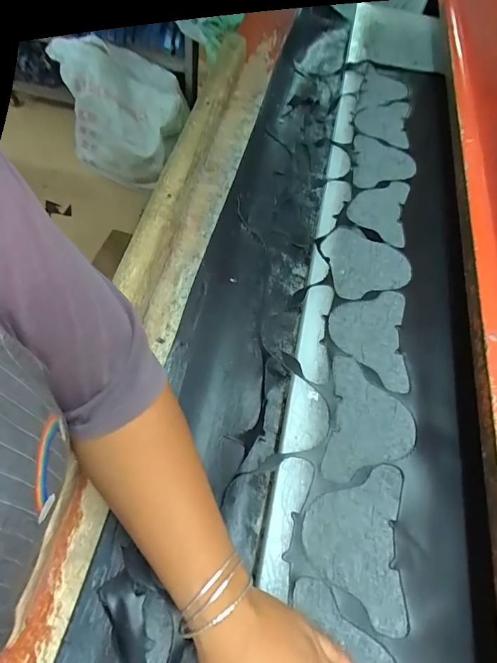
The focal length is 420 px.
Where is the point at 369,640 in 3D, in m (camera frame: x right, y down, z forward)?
(0.101, 0.257, 0.348)

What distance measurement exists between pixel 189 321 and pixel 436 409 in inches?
11.76

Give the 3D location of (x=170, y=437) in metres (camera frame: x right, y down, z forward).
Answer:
(-0.061, 0.083, 0.328)

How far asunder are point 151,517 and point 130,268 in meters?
0.284

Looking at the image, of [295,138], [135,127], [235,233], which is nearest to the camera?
[235,233]

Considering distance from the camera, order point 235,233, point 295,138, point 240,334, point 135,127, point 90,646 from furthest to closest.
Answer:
point 135,127, point 295,138, point 235,233, point 240,334, point 90,646

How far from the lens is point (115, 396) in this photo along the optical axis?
31.1 cm

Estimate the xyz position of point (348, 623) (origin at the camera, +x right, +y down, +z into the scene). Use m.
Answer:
(0.084, 0.246, 0.353)

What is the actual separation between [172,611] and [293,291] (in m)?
0.381

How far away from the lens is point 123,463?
12.38 inches

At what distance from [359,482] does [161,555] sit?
0.670 ft

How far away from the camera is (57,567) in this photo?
365 millimetres

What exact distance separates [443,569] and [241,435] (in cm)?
22.2

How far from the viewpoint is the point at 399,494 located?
0.410m

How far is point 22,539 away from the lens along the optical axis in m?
0.229

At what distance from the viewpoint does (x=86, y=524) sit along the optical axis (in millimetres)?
386

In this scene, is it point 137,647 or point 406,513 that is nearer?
point 137,647

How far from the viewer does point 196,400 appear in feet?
1.506

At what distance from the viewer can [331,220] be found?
59.7cm

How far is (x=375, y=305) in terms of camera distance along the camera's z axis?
0.525m

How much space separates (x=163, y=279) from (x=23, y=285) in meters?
0.293

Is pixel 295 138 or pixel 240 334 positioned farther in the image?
pixel 295 138

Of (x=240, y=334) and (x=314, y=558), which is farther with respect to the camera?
(x=240, y=334)
